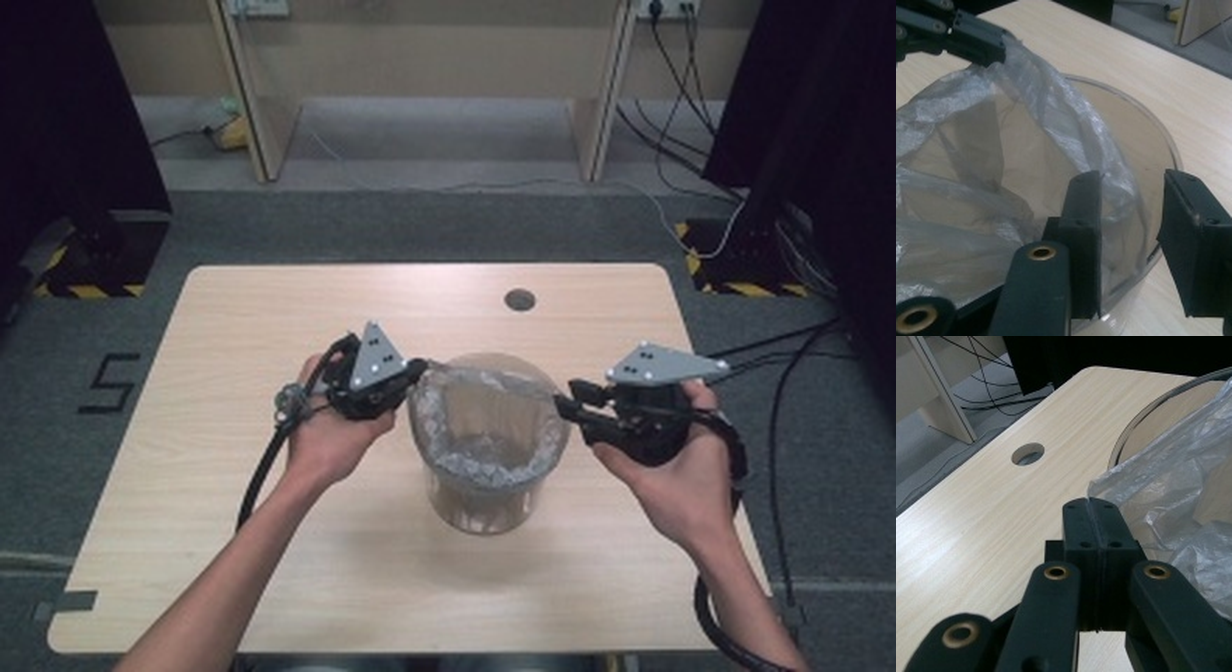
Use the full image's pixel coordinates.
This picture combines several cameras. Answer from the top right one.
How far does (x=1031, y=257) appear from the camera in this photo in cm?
6.8

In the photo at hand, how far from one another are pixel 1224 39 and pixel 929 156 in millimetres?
2085

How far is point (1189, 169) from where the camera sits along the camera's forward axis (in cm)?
37.3

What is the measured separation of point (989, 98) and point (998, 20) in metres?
0.505

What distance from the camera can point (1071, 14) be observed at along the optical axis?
646 mm

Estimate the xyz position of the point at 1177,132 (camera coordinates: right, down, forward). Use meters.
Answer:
(0.143, -0.045, 0.414)

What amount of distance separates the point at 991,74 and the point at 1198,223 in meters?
0.164

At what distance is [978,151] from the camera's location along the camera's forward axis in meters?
0.187

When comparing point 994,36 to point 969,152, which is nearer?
point 969,152

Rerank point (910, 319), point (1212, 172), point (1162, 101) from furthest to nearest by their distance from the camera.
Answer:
point (1162, 101) > point (1212, 172) > point (910, 319)

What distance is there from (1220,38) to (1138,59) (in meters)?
1.659

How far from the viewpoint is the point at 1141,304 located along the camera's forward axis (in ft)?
0.907

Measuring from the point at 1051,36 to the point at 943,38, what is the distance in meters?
0.411

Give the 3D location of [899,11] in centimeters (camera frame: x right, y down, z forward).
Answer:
(-9.2, -8.8, 20.1)

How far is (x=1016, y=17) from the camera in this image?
0.640 meters

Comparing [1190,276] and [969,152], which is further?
[969,152]

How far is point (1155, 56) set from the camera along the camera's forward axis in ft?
1.760

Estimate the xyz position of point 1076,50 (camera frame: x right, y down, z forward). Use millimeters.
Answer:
(22, -193, 556)

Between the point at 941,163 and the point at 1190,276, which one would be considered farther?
the point at 941,163

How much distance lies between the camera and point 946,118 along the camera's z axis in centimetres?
19.0

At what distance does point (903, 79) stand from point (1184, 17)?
1583 mm

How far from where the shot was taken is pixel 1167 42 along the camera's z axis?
184.6cm

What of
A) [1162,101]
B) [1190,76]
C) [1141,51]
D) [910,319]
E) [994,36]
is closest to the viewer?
[910,319]
